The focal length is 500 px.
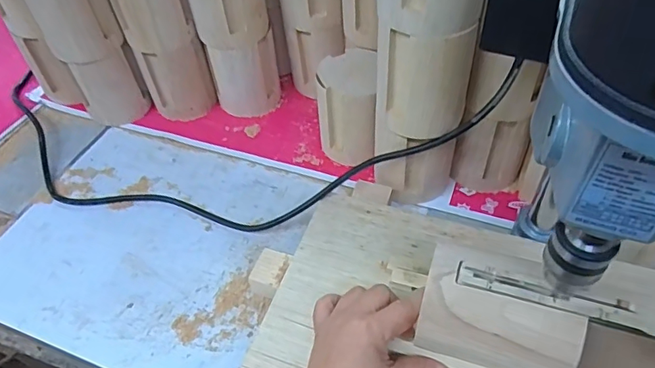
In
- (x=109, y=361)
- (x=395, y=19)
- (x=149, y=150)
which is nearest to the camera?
(x=395, y=19)

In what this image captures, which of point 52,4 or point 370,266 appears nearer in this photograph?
point 370,266

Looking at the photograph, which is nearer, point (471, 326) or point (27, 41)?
point (471, 326)

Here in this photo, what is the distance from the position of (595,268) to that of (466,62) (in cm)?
19.3

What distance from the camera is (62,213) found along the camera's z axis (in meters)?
0.536

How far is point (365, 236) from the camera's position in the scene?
459 millimetres

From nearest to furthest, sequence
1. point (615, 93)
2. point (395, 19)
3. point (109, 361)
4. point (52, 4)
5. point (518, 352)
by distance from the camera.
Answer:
point (615, 93) → point (518, 352) → point (395, 19) → point (109, 361) → point (52, 4)

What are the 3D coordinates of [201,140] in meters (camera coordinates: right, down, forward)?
(-0.150, -0.052, 0.602)

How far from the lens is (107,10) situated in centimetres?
53.6

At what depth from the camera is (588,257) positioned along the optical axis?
26.4 cm

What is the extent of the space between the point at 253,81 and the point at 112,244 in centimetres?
23.9

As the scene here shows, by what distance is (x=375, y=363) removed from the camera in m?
0.326

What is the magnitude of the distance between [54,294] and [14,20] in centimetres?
32.0

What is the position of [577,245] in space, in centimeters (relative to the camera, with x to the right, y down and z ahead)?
(13.4, 3.3, 26.4)

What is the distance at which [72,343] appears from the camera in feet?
1.444

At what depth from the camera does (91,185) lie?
56.8 cm

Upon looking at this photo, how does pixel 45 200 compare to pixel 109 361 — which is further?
pixel 45 200

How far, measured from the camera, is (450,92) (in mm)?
408

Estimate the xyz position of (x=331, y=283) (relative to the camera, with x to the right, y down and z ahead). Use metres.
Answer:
(0.004, 0.087, 0.434)

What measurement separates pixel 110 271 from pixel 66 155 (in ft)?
0.624

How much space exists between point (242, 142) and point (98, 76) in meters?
0.176

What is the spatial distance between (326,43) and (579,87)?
1.412ft

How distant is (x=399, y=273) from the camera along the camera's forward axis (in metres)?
0.416
